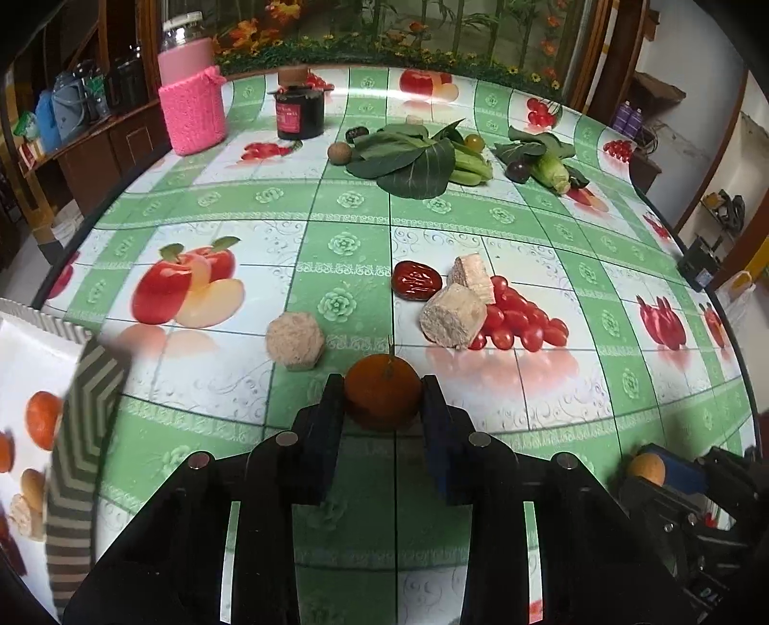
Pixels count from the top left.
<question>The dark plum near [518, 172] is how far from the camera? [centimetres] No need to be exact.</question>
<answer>27 cm</answer>
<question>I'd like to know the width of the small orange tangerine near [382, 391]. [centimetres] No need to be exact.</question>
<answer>3 cm</answer>
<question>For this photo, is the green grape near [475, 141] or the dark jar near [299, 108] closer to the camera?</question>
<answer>The dark jar</answer>
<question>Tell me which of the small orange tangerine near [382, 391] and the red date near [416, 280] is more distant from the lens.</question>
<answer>The red date</answer>
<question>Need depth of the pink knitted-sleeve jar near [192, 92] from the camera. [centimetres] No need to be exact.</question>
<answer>21 cm</answer>
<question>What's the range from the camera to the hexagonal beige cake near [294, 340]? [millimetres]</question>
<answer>123 mm</answer>
